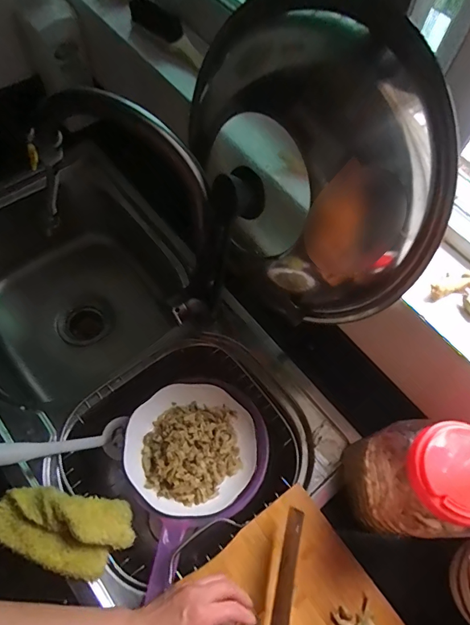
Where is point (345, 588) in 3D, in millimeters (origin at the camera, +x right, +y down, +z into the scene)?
(134, 334, 504)

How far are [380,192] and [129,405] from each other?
1.562 feet

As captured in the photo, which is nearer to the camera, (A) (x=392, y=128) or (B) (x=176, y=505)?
(A) (x=392, y=128)

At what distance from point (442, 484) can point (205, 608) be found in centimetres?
26.7

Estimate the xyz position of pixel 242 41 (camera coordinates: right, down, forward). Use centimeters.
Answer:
(0.7, -28.6, 44.6)

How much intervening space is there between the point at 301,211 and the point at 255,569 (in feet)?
1.392

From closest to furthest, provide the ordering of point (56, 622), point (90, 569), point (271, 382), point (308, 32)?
point (56, 622)
point (308, 32)
point (90, 569)
point (271, 382)

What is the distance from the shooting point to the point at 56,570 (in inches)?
19.69

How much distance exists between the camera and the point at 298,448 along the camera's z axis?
0.618 m

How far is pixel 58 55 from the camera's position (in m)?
0.712

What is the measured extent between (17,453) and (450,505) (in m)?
0.496

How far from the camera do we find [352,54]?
1.374 feet

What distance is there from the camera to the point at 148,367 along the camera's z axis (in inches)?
25.85

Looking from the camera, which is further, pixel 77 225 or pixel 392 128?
pixel 77 225

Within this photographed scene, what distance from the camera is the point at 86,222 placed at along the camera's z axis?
0.885 metres

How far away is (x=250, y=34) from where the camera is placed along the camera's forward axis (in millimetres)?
440

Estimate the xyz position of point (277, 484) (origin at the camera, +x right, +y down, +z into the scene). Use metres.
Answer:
(0.062, 0.252, 0.608)

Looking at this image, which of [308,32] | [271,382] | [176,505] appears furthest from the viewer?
[271,382]

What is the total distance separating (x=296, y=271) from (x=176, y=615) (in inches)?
15.69

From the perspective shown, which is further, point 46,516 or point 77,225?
point 77,225

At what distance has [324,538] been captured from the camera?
0.527m

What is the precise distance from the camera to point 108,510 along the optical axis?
54.9 centimetres

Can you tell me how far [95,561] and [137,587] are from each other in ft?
0.203
